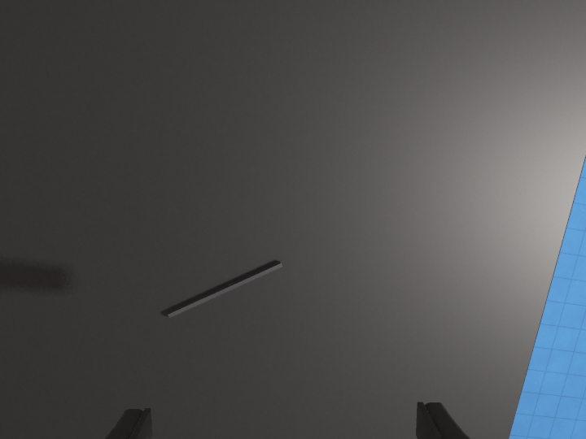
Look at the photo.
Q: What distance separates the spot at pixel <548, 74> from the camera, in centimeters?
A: Roughly 22.6 cm from the viewpoint.
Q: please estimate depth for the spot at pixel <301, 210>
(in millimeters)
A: Its depth is about 226 mm.
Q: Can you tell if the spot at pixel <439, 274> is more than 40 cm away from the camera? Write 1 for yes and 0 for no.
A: 0
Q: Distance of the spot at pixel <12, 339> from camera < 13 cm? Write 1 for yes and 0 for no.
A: 0
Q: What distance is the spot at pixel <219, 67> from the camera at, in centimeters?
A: It's roughly 21.0 cm from the lens.
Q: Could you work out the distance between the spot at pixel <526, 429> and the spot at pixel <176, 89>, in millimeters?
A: Approximately 1192 mm.
